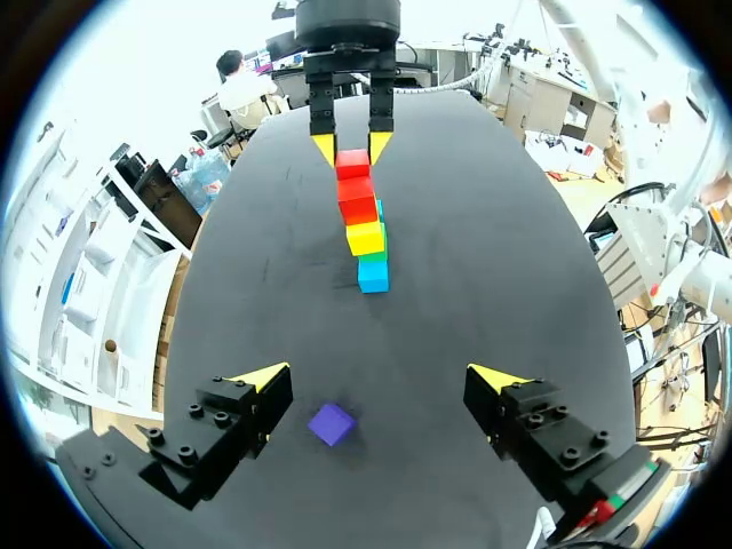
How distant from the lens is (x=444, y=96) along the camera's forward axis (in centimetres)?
55.6

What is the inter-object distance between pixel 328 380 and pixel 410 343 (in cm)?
9.4

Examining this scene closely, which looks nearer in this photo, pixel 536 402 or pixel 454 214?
pixel 536 402

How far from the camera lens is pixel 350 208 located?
0.637 feet

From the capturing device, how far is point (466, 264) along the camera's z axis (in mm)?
282

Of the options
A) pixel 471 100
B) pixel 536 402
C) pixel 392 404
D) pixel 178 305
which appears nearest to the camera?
pixel 536 402

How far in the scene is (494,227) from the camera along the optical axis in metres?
0.306

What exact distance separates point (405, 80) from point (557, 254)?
2.891 m

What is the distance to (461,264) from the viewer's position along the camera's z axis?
0.283 metres

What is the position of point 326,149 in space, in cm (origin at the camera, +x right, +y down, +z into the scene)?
(-4.6, -11.9, 19.3)

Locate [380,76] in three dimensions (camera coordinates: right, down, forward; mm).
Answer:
(3, -168, 146)

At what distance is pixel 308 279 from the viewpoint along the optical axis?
0.972ft

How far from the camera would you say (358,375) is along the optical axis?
0.234 meters

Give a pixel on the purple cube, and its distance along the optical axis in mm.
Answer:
(332, 423), 187 mm

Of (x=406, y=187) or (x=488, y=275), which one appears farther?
(x=406, y=187)

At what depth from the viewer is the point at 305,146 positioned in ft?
1.524

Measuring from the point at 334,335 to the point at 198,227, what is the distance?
1958mm

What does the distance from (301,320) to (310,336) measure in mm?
24
